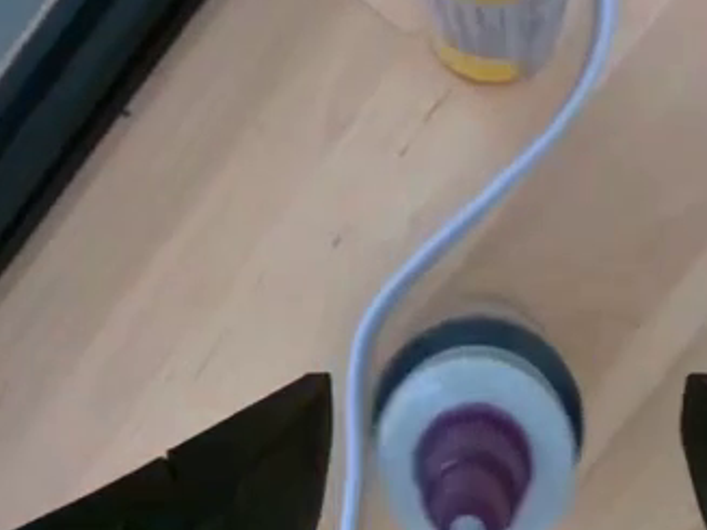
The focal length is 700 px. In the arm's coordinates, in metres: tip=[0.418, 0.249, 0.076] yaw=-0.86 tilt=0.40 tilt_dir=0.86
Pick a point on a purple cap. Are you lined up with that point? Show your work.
Purple cap: at (472, 451)
Going straight down, the gripper lands at: (512, 411)
Offset right in the picture ≈ -0.005 m
Offset up in the picture ≈ -0.001 m
Picture right, in the arm's axes = (cos(yaw), sin(yaw)) = (cos(-0.86), sin(-0.86)) = (0.652, -0.758)
Picture up, in the arm's axes = (-sin(yaw), cos(yaw)) = (0.758, 0.652)
Move = offset right * picture right + offset up * picture up = -0.005 * (0.652, -0.758) + (-0.001) * (0.758, 0.652) = (-0.004, 0.003) m
Goal = tip + move = (0.418, 0.249) + (-0.004, 0.003) = (0.414, 0.252) m
Length of the move = sqrt((-0.004)^2 + 0.003^2) = 0.005 m
Lined up (within 0.02 m)? 0.005 < 0.02, so yes
